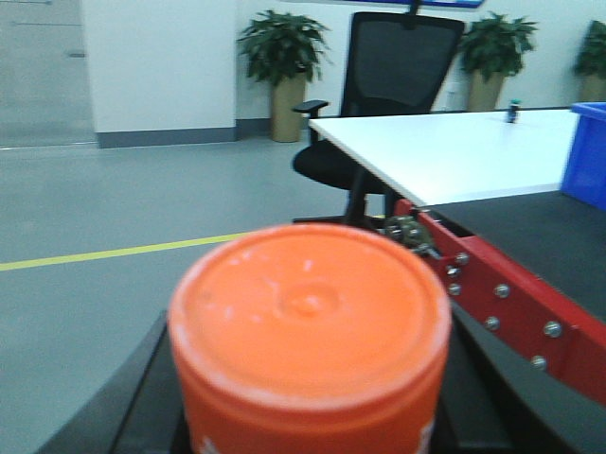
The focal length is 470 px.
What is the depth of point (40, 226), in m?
2.484
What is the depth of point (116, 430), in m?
0.076
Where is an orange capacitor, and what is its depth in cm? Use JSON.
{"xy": [309, 331], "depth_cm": 7.7}
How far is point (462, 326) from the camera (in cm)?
11.4
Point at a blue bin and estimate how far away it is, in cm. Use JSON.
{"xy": [587, 155], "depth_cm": 89.2}
